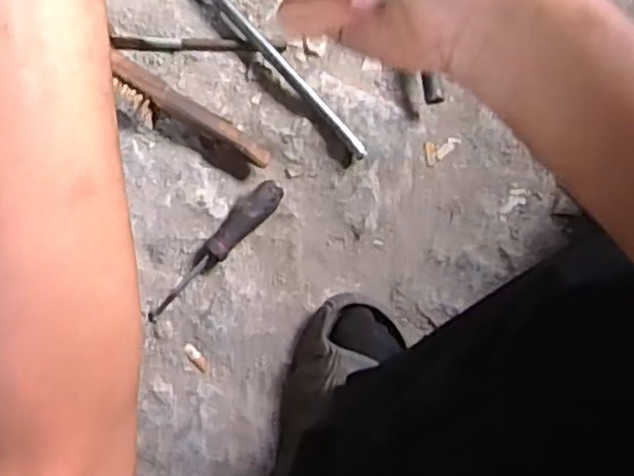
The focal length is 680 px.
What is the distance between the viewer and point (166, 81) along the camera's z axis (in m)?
0.680

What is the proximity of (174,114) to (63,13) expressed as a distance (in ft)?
1.358

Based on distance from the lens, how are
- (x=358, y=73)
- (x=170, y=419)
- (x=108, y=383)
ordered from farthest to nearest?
(x=358, y=73) > (x=170, y=419) > (x=108, y=383)

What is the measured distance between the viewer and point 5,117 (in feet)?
0.820

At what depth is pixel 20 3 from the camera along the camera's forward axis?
24.0 cm

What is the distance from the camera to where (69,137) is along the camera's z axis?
26.0 centimetres

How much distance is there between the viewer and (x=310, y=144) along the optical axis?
70.8 centimetres

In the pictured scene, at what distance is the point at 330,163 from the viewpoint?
715 mm

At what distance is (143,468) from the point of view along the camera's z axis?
0.631 meters

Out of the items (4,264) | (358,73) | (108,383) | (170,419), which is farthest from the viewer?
(358,73)

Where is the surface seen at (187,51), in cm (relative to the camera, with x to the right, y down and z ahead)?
(-13.3, -18.9, 68.7)

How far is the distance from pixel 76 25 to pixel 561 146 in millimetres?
196

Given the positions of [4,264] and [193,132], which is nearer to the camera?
[4,264]

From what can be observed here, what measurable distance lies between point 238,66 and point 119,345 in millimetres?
462

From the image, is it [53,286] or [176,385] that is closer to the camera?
[53,286]

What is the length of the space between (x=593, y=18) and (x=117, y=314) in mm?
219

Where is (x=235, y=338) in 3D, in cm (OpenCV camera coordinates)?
(-8.3, 10.2, 68.3)

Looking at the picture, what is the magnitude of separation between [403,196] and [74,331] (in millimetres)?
508

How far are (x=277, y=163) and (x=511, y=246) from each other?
25.9 centimetres

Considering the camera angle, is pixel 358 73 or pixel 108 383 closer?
pixel 108 383

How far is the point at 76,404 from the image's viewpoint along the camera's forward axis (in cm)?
28.7

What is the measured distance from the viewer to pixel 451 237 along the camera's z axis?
0.753 m

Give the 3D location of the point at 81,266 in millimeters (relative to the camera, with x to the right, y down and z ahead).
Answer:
(-99, 12, 276)
